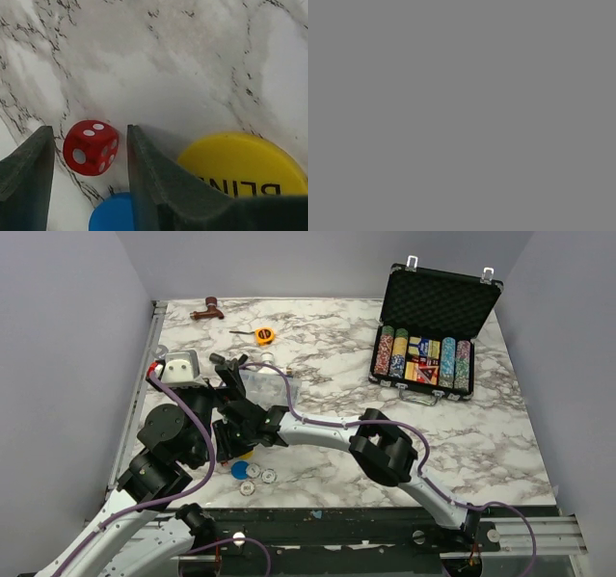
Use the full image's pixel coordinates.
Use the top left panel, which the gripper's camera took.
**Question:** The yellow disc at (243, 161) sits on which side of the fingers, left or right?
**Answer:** Right, I think.

